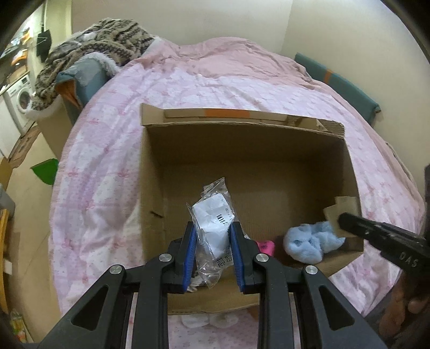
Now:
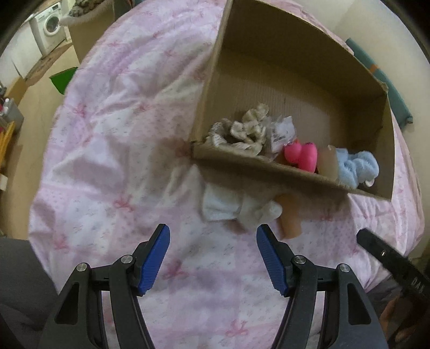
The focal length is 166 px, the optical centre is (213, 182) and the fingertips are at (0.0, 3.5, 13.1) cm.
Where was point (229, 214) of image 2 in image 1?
[203, 322]
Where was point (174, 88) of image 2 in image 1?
[135, 218]
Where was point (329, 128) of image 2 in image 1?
[287, 205]
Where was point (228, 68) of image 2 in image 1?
[172, 191]
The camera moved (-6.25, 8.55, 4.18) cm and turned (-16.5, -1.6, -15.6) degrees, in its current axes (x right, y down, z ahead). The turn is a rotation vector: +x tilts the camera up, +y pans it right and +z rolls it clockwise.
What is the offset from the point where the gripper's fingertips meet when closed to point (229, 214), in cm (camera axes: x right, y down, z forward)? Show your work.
Same point in image 1: (203, 322)
Lens distortion: too large to triangulate
Depth by eye ~ 15.0 cm
Right of the camera = (x - centre x) * depth / focal length = (229 - 213) * 15.0 / 166 = 1.4 cm
Down from the camera = (y - centre y) * depth / focal length = (214 - 182) * 15.0 / 166 = 2.9 cm
From the fingertips = (right, down, depth) - fingertips = (1.4, 2.9, 15.0) - (0.0, 3.5, 13.1) = (1.4, -0.6, 1.9) cm
Between the fingers? no
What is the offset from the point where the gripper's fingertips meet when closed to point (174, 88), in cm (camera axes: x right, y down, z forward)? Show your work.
Same point in image 1: (135, 218)
Lens distortion: too large to triangulate
Depth by eye ~ 19.9 cm
Right of the camera ~ -5.5 cm
Down from the camera ~ -13.1 cm
From the fingertips = (right, down, depth) - fingertips = (-5.5, -13.1, 19.9) - (0.0, 3.5, 13.1) = (-5.5, -16.6, 6.8) cm
Between the fingers? no
